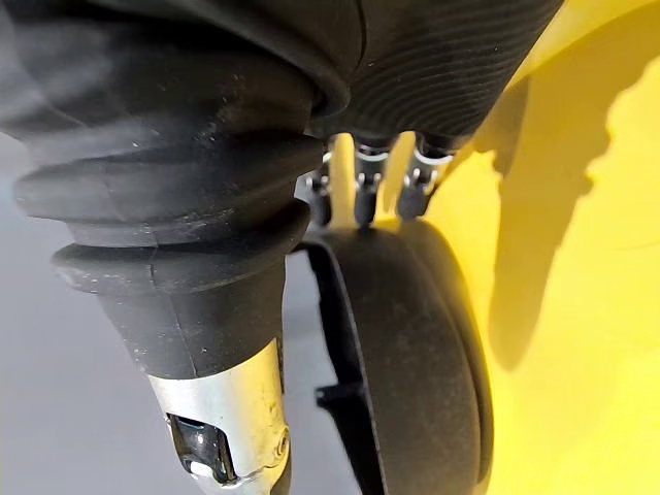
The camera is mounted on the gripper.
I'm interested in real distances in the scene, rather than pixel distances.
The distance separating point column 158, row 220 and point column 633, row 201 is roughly 17.1 cm.
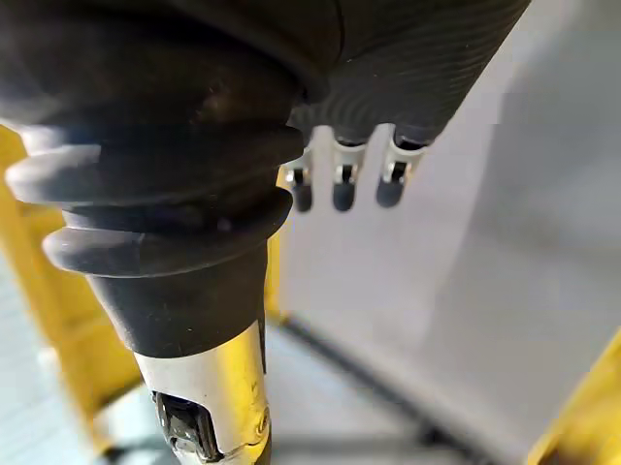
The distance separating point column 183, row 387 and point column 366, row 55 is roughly 8.9 cm.
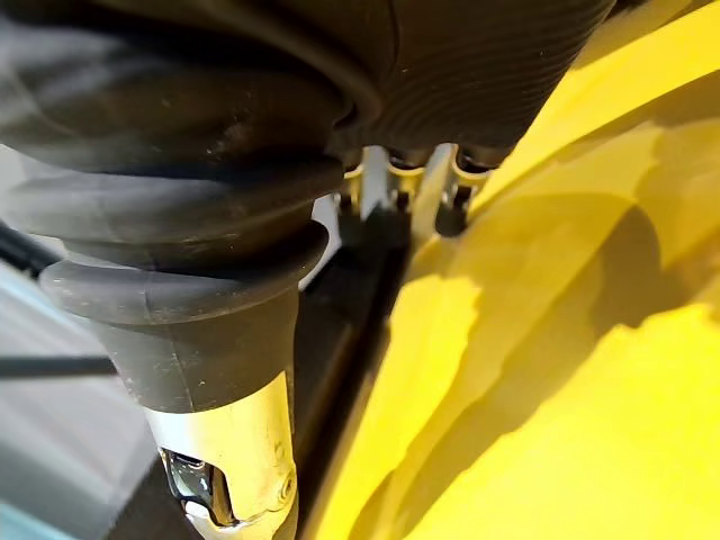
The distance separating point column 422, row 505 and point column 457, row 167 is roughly 11.5 cm.
